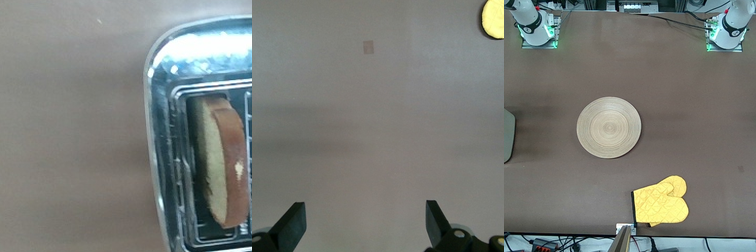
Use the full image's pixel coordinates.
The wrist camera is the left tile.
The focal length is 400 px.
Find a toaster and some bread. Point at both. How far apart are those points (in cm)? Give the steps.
Toaster: at (235, 39), depth ≈ 31.9 cm
Bread: at (224, 174), depth ≈ 30.3 cm
Gap in the image plane ≈ 10.8 cm
Depth gap = 31.9 - 30.3 = 1.6 cm
Total distance = √(gap in the image plane² + depth gap²) = √(10.8² + 1.6²) = 10.9 cm
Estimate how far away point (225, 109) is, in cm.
31.7
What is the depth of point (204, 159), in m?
0.34
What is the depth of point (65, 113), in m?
0.51
